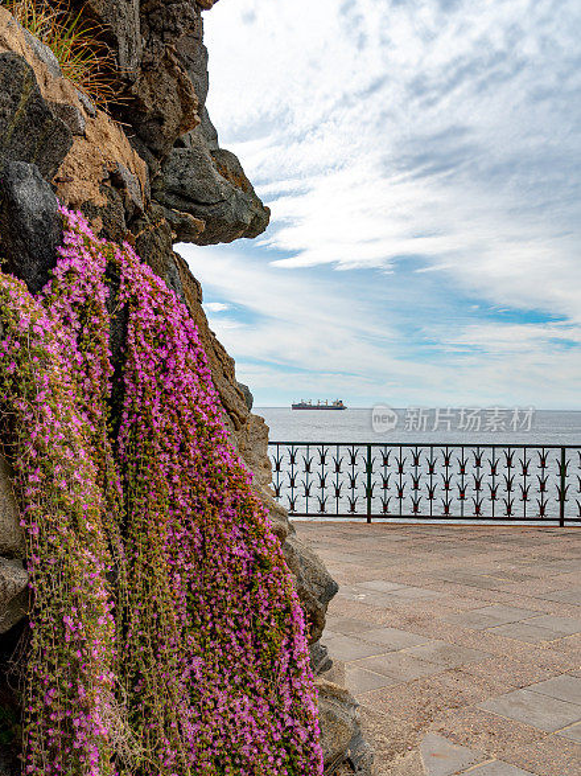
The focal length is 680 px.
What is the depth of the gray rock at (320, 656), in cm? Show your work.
Endpoints: (312, 643), (325, 672)
True size ≈ 16.8 cm
Apparent size = √((325 - 312)² + (672 - 643)²) = 32 px
Depth = focal length × true size / apparent size = 680 × 16.8 / 32 = 357.0 cm
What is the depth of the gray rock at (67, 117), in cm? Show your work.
Endpoints: (57, 102), (83, 135)
True size ≈ 17.3 cm
Apparent size = √((83 - 57)² + (135 - 102)²) = 42 px
Depth = focal length × true size / apparent size = 680 × 17.3 / 42 = 280.1 cm
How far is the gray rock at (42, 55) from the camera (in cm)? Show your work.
Endpoints: (23, 27), (61, 76)
True size ≈ 24.8 cm
Apparent size = √((61 - 23)² + (76 - 27)²) = 62 px
Depth = focal length × true size / apparent size = 680 × 24.8 / 62 = 272.0 cm
